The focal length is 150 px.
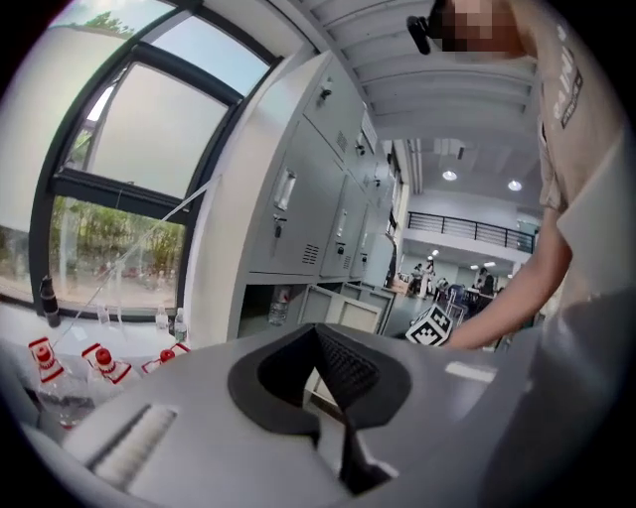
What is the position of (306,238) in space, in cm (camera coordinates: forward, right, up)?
(45.0, -3.0, 4.2)

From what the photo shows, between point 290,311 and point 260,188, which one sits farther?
point 290,311

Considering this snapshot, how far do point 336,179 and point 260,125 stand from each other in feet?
1.063

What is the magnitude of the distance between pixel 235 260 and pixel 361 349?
1.037 ft

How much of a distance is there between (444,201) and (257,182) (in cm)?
618.3

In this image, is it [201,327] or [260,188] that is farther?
[201,327]

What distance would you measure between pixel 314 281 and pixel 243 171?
422 millimetres

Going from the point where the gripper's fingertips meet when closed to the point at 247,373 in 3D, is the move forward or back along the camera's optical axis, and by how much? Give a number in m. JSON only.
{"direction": "back", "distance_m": 0.062}

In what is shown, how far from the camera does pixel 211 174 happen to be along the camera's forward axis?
0.690m

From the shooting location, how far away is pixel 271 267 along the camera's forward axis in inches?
14.54

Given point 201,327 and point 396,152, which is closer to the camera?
point 201,327

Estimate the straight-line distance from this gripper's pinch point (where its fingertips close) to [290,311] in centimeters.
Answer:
50.7

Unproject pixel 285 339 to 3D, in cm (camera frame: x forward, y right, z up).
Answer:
(7.9, -1.8, -5.1)

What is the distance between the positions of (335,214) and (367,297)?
0.429 meters

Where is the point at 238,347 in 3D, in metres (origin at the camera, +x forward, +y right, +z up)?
(0.066, -0.041, -0.050)

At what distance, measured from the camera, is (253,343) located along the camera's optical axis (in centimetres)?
7.1

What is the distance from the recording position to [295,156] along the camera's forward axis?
0.346 metres

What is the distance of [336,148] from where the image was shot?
0.467 meters

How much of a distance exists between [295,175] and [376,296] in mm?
624

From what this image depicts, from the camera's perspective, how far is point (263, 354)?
0.063 m

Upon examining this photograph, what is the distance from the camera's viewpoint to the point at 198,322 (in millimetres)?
431

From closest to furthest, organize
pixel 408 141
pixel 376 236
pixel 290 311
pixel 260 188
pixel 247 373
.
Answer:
1. pixel 247 373
2. pixel 260 188
3. pixel 290 311
4. pixel 376 236
5. pixel 408 141

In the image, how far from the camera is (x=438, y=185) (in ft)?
14.026

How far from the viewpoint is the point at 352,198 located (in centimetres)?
61.9

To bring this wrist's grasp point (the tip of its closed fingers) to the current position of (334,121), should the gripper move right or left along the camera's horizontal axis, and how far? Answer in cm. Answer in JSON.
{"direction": "right", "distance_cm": 5.5}

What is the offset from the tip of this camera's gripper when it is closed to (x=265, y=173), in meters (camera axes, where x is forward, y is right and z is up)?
(0.189, -0.120, 0.229)

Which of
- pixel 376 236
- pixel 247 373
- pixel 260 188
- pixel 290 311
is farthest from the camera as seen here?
pixel 376 236
